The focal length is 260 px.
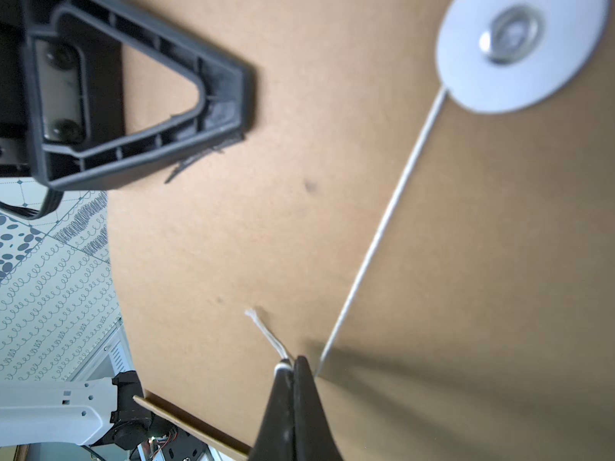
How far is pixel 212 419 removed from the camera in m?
0.16

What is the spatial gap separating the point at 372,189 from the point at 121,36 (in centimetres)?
7.9

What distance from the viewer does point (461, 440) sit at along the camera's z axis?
0.318 feet

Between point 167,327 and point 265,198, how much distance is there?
91 mm

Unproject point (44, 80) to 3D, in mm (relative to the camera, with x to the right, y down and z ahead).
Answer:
(-81, -43, 72)

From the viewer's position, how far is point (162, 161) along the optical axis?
2.97 inches

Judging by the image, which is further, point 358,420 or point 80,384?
point 80,384

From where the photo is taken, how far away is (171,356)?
0.447ft

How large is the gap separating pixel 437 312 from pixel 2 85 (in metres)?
0.15

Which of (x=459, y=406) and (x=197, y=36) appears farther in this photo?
(x=459, y=406)

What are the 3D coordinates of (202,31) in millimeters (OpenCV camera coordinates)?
(-27, -47, 63)

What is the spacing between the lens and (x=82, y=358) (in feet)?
2.05

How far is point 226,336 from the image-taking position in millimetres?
111

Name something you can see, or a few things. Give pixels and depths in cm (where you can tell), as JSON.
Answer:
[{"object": "white string", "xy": [383, 224]}, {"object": "button", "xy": [515, 52], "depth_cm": 4.5}]

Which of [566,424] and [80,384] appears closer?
[566,424]

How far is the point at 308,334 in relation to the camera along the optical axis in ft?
0.31

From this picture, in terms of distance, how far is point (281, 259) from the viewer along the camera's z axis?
8.3cm

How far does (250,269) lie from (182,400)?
0.413 feet
